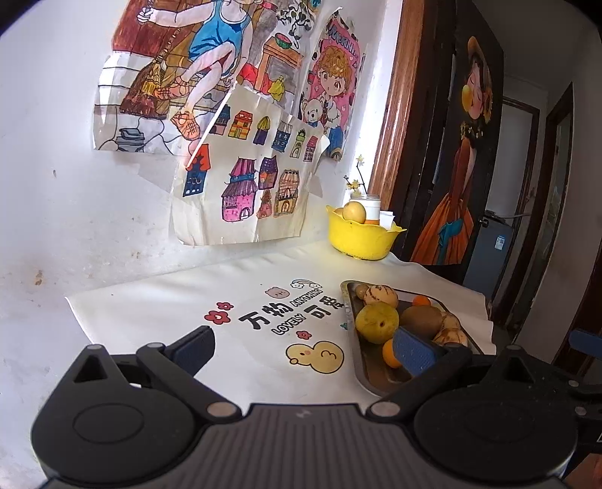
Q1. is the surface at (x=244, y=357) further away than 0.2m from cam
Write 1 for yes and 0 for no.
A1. 1

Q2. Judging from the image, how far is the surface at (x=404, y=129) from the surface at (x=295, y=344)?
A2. 0.693m.

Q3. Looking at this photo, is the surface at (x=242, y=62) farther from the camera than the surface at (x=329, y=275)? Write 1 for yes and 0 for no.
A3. 0

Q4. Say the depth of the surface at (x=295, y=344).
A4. 0.305m.

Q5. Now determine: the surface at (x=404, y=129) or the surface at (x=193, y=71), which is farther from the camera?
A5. The surface at (x=404, y=129).

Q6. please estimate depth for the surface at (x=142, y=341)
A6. 0.237m.

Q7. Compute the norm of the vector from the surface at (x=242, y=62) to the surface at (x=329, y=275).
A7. 0.422m.

